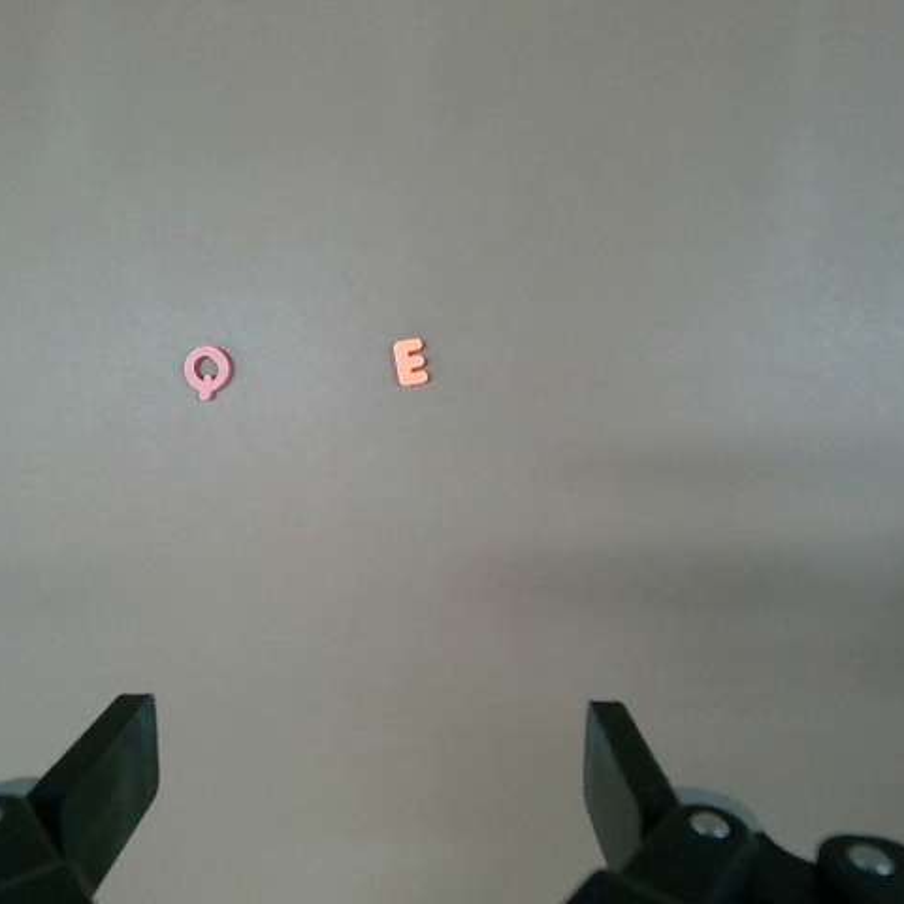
you're the gripper. is the pink Q-shaped letter at column 206, row 385 less than 60 centimeters from your fingertips? Reply YES or NO.
YES

